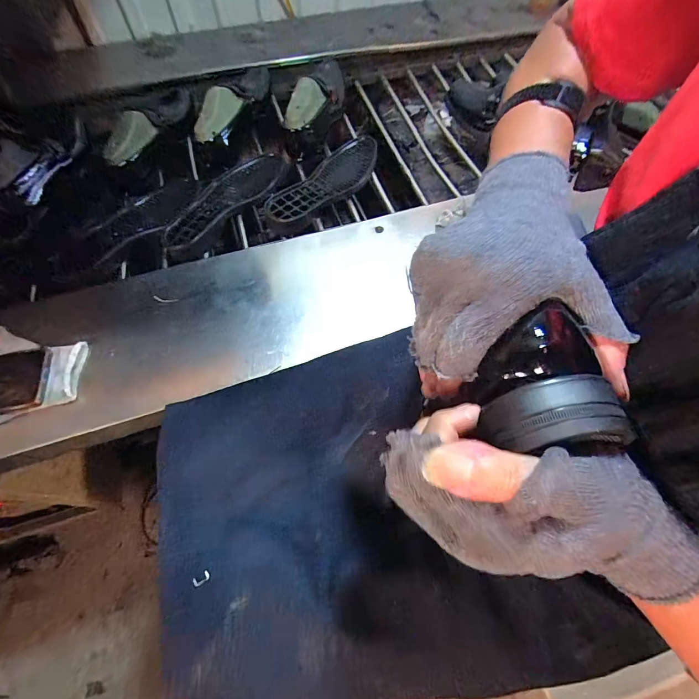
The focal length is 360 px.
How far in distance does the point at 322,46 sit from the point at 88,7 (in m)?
0.56

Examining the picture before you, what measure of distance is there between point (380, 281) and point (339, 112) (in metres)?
0.43

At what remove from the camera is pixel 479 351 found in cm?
19.7

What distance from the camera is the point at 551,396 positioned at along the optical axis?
173 millimetres

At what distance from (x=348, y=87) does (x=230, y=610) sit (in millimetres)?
949

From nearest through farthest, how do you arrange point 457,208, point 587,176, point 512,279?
point 512,279, point 587,176, point 457,208

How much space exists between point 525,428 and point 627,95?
0.976 ft

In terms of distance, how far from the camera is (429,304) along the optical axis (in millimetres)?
224

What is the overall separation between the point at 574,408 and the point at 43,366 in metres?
0.55

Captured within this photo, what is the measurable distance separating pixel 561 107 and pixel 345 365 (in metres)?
0.30

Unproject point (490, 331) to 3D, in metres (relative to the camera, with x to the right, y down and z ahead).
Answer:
(0.076, -0.010, 0.192)

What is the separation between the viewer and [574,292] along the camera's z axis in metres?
0.20

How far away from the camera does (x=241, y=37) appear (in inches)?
31.50

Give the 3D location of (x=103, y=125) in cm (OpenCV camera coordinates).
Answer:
(-48.3, -43.9, 69.8)

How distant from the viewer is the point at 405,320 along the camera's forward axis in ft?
2.03

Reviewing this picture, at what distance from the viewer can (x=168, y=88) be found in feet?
2.29

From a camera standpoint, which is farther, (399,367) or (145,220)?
(145,220)

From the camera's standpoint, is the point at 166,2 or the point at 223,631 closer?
the point at 223,631

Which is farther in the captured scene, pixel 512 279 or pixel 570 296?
pixel 570 296

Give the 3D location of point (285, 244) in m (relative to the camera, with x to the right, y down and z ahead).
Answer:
(-0.098, -0.161, 0.547)

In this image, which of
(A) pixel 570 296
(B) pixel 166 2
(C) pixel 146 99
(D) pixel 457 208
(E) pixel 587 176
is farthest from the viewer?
(B) pixel 166 2

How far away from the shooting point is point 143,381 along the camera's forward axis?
0.57m

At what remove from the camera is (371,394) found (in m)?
0.40
